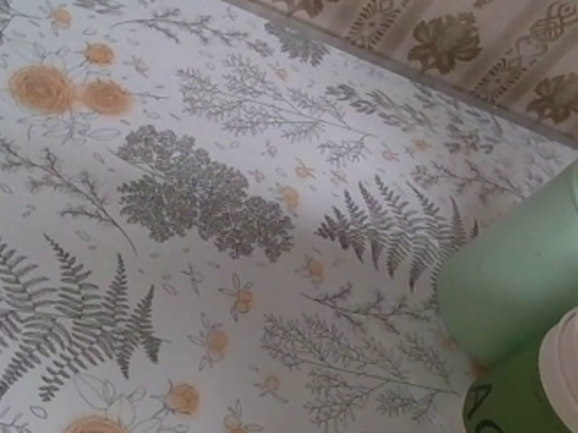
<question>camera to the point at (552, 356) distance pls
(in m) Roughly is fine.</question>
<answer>Approximately 0.37m.</answer>
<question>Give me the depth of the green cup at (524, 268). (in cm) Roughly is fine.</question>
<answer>Approximately 44cm.</answer>
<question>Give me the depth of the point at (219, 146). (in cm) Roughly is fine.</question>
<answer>Approximately 49cm.</answer>
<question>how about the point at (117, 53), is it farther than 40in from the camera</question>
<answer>No.</answer>
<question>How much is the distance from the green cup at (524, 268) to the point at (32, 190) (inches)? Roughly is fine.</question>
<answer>Approximately 12in.</answer>
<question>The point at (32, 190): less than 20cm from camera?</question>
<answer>No.</answer>
